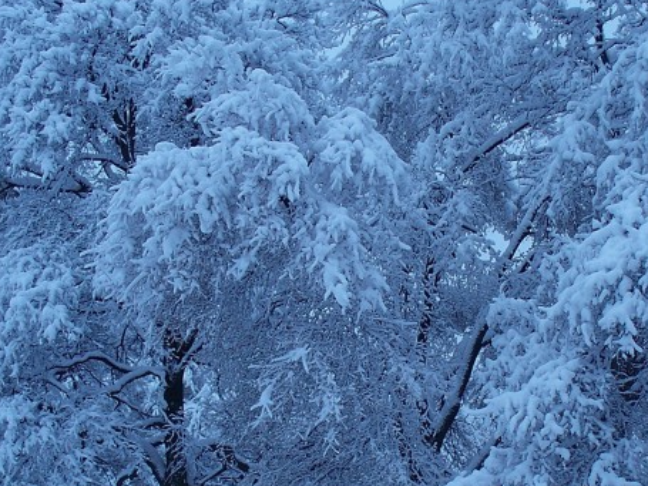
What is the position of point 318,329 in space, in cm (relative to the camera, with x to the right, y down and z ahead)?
(-7, 107, 1481)

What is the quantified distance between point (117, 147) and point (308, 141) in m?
5.39

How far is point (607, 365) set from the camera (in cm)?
1340

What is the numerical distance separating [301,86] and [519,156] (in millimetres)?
3599

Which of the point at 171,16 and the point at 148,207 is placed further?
the point at 171,16

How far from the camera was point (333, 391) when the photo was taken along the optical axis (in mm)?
14541

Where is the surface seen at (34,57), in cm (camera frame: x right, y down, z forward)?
(-409, -261, 1782)

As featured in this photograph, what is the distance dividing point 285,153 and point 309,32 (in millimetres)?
6388

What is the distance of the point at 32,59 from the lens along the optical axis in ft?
58.2

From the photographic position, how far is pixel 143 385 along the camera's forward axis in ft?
69.4

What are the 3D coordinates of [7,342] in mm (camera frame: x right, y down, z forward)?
(-4188, 1344, 16329)

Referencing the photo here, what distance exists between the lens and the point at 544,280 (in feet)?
50.2

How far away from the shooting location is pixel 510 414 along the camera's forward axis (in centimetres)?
1300

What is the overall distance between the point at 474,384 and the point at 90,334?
588cm

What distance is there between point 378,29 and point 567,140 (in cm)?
540

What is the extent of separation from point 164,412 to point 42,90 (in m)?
5.49

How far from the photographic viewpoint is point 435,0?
17.8 metres

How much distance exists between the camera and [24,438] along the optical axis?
15.9m

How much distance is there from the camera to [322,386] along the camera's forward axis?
14.5m

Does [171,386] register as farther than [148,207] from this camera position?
Yes
